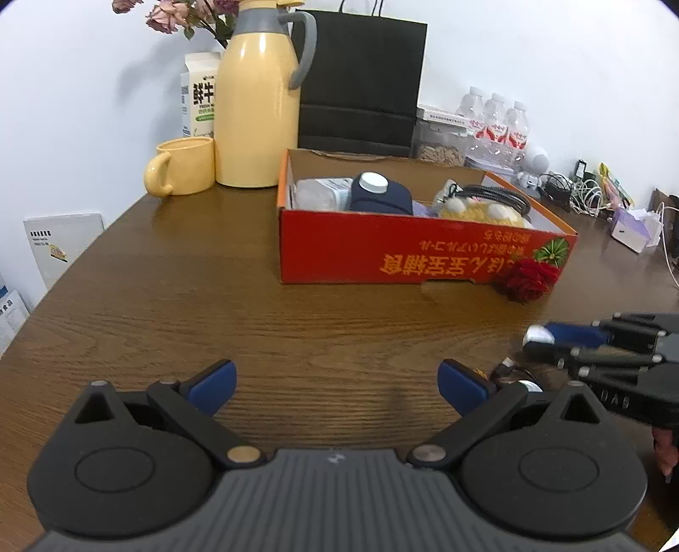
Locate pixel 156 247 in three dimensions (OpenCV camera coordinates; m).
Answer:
(-0.202, -0.040, 0.310)

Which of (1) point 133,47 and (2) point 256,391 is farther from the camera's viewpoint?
(1) point 133,47

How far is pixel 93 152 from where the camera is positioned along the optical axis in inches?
24.13

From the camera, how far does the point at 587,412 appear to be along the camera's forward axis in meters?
0.065

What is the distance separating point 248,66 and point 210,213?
0.728 ft

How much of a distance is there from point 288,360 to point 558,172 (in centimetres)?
91.9

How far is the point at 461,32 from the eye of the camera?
51.2 cm

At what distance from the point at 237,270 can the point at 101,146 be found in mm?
717

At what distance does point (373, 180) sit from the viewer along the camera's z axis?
0.324m

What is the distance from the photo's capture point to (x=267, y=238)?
0.342m

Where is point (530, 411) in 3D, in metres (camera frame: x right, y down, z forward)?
(0.058, 0.038, 0.077)

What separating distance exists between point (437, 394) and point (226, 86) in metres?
0.466

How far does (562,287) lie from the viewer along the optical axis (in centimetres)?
32.3

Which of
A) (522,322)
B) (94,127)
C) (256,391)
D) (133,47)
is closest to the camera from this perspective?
(256,391)

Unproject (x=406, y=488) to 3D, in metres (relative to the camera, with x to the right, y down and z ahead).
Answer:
(0.013, 0.038, 0.049)

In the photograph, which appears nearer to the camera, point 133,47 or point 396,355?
point 396,355

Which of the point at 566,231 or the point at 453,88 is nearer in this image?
the point at 566,231

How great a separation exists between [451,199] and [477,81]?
0.503 m

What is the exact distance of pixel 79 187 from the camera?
66.2cm

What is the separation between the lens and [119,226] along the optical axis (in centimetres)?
34.7

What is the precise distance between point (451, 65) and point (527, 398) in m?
0.750

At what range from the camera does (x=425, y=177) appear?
0.460 metres

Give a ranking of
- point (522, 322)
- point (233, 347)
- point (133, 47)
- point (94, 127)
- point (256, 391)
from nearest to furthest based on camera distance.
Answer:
point (256, 391) < point (233, 347) < point (522, 322) < point (133, 47) < point (94, 127)
